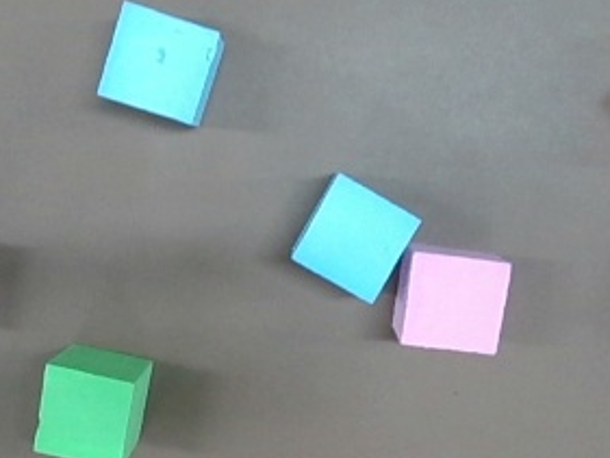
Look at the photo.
> Suppose the blue block seen at (x=352, y=239) stays put and the green block seen at (x=92, y=402) gets nudged toward it. Seen from the camera, does the green block seen at (x=92, y=402) slide right or left?
right
> Pushing the green block seen at (x=92, y=402) from its left side in the image, would it travel toward the edge or the middle of the photo?
the middle
> If you slide a card upward over the picture from the bottom, which of the green block seen at (x=92, y=402) or the blue block seen at (x=352, y=239) disappears sooner?
the green block
